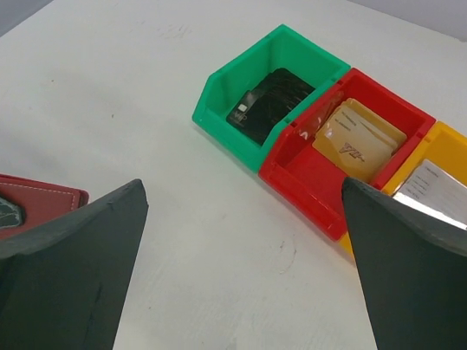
Query: For a narrow frame that holds only half the photo, right or left, which half should go in so the wallet at pixel [34, 203] is excluded?
Result: right
Query: Which way should the wrist camera pan, right or left, to bring the wallet at pixel [34, 203] to the middle of the image?
Result: left
